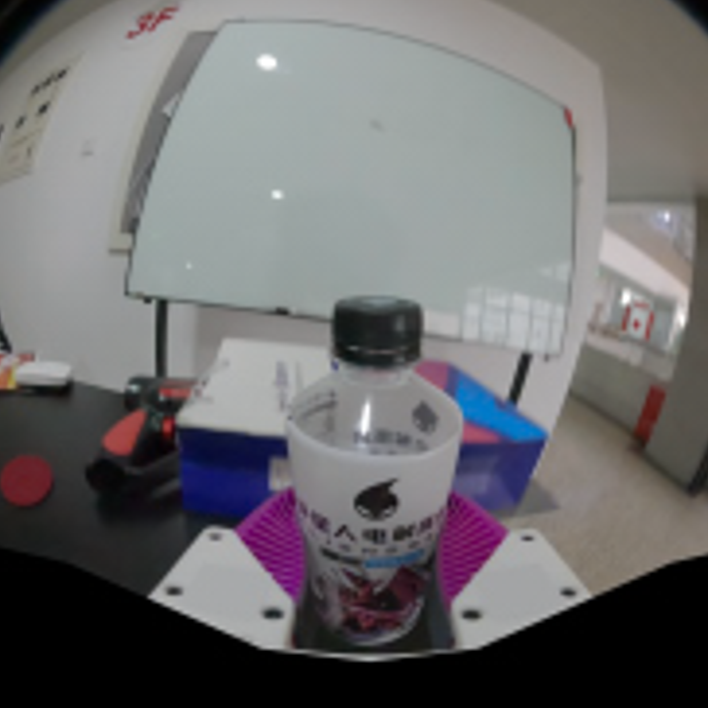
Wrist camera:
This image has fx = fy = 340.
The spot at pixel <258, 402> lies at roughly 36.5cm from the camera.
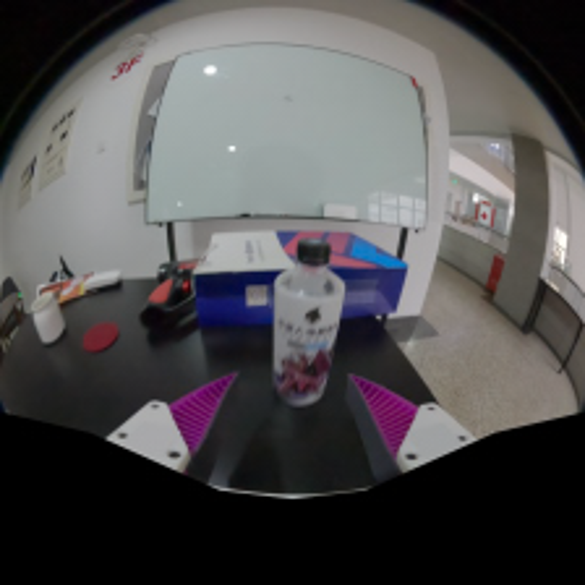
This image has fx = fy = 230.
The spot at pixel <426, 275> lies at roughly 160.6cm from the camera.
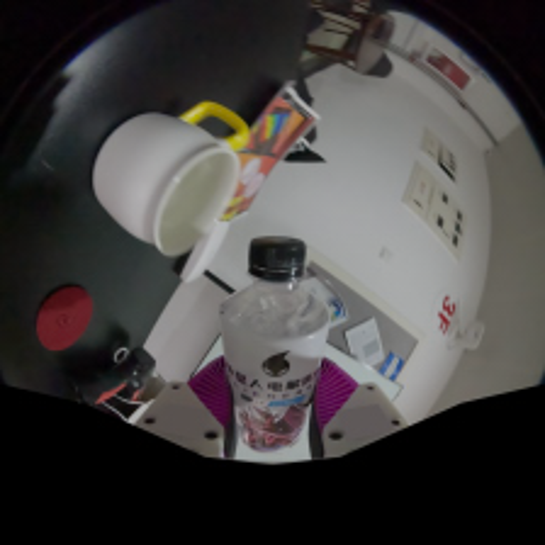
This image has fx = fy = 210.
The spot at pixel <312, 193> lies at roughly 122.0cm from the camera.
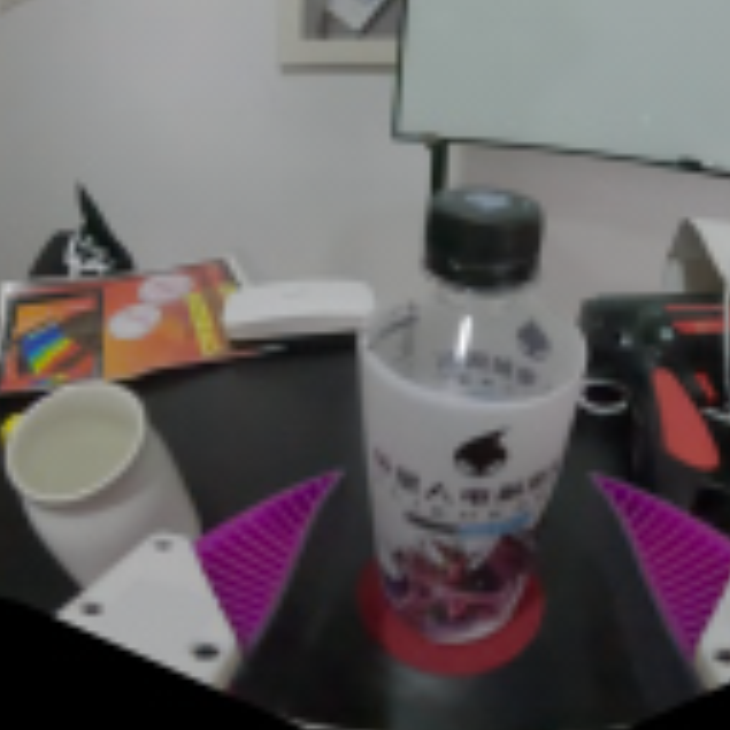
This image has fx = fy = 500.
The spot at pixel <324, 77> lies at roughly 101.5cm from the camera.
